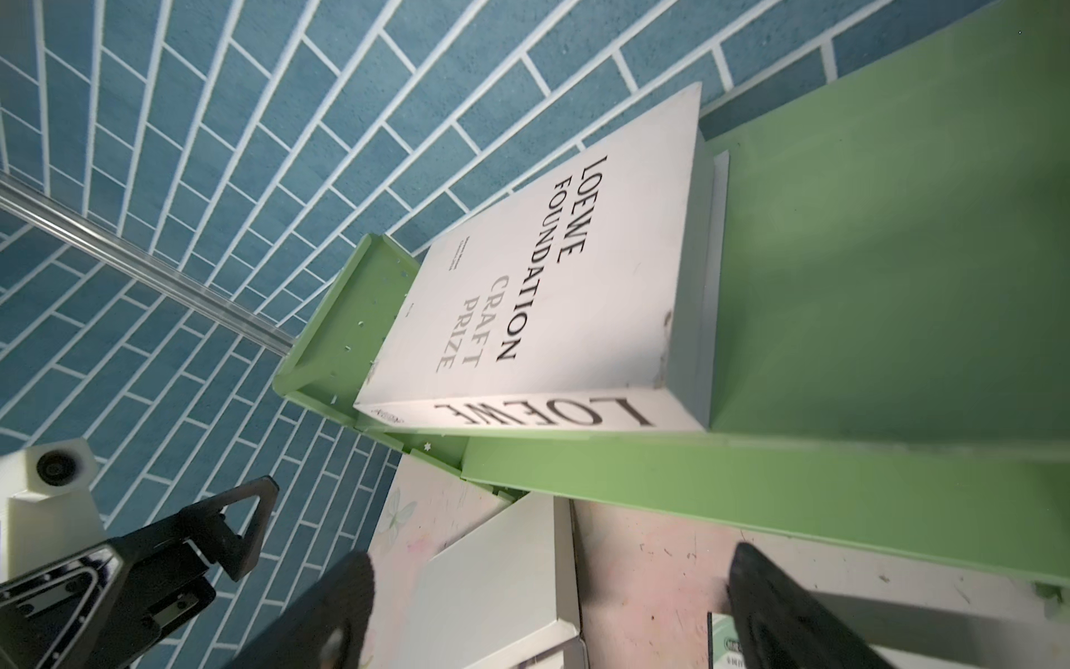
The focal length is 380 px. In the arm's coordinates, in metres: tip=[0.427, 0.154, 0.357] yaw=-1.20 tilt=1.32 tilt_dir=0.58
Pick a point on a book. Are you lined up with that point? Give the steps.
Book: pixel (555, 326)
Going straight down, the gripper lands at: (659, 618)
Offset right in the picture: about -0.009 m
Offset up in the picture: about 0.111 m
Picture right, in the arm's axes = (cos(yaw), sin(yaw)) = (cos(-1.20), sin(-1.20)) = (0.362, -0.932)
Picture up, in the arm's axes = (-sin(yaw), cos(yaw)) = (0.932, 0.362)
Move = offset right * picture right + offset up * picture up = -0.009 * (0.362, -0.932) + 0.111 * (0.932, 0.362) = (0.100, 0.049) m
New position = tip + move = (0.427, 0.154) + (0.100, 0.049) = (0.527, 0.203) m
Distance to move = sqrt(0.100^2 + 0.049^2) = 0.111 m
Lined up (within 0.02 m)? 0.111 >= 0.02, so no
